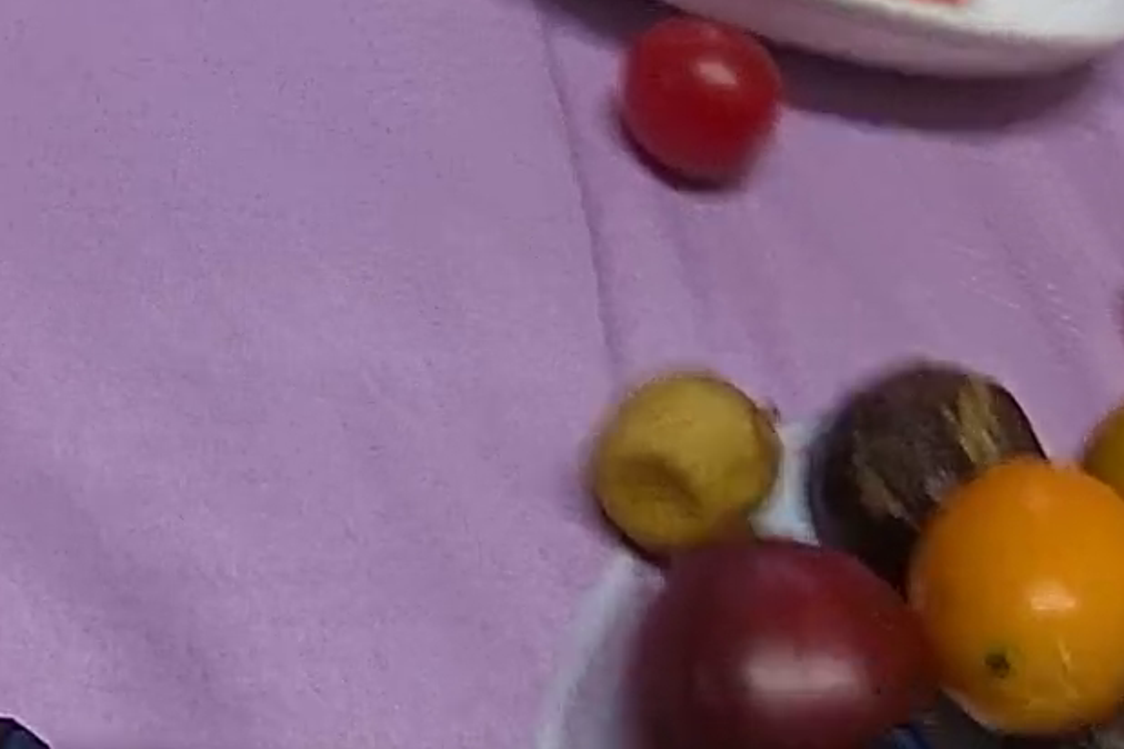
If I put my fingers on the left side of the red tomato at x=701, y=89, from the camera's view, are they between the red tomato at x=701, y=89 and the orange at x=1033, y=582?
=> No
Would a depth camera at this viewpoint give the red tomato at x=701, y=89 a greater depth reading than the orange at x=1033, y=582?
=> Yes
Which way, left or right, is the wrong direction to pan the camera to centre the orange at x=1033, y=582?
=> Left
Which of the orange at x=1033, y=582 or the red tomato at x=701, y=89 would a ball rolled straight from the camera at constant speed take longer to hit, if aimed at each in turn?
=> The red tomato
